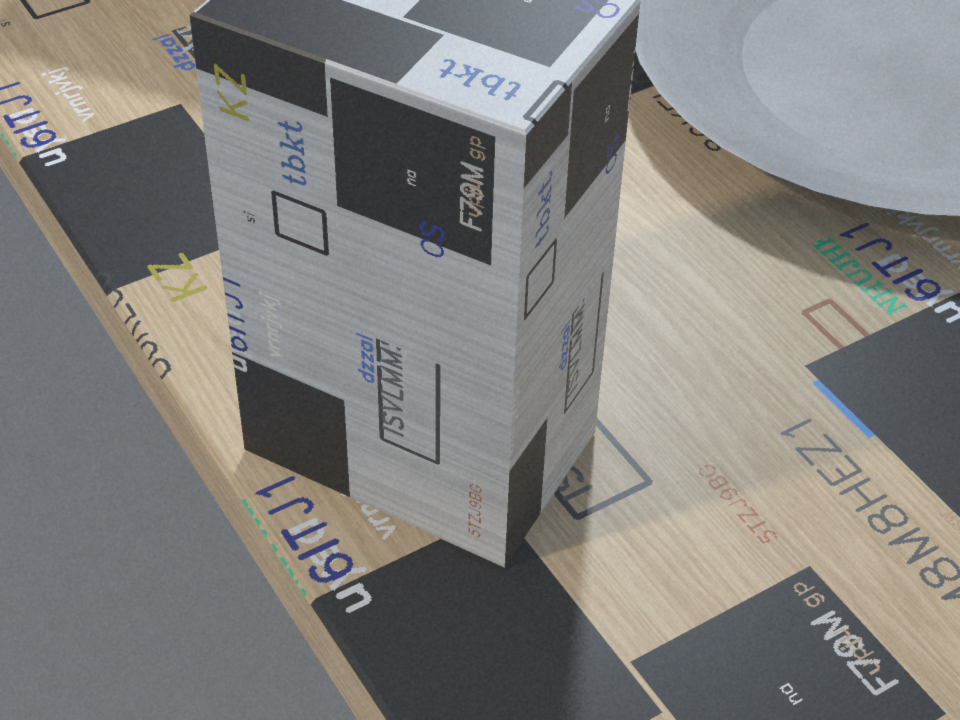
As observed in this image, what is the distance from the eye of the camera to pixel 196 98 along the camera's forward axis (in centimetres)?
66.6

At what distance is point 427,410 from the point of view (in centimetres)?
47.5

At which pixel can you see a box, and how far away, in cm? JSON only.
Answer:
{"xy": [419, 242], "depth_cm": 43.0}

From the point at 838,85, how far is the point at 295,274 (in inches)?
11.81

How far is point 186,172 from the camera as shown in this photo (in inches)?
24.99

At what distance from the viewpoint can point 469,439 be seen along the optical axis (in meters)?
0.474

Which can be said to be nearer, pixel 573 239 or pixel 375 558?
pixel 573 239

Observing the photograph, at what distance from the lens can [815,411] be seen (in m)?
0.556

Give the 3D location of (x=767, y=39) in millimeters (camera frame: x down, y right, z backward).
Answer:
(-134, 120, -695)

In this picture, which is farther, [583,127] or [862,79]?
[862,79]

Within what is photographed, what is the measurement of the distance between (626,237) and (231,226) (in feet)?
0.635

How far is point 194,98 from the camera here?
0.666 meters

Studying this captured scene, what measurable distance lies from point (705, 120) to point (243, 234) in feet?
0.760

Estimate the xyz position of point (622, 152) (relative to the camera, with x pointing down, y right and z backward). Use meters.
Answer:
(-0.057, 0.039, -0.460)

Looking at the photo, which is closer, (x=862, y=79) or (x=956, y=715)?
(x=956, y=715)

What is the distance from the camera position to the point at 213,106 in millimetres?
436

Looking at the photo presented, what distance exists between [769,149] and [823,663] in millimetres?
219

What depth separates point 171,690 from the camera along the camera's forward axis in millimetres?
1339
